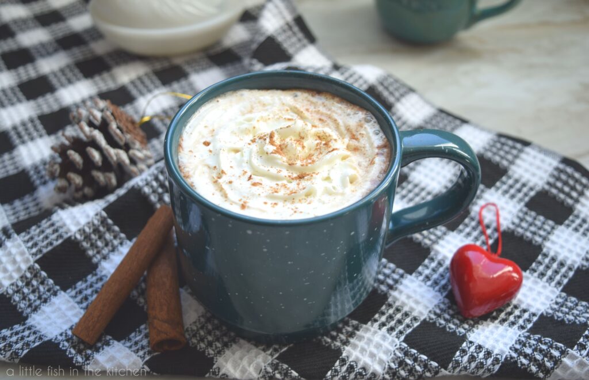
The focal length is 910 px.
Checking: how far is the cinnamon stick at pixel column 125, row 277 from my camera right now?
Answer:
38 cm
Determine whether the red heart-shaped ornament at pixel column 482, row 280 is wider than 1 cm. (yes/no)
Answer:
yes
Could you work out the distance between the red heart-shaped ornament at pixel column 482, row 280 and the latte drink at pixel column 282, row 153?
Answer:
10 cm
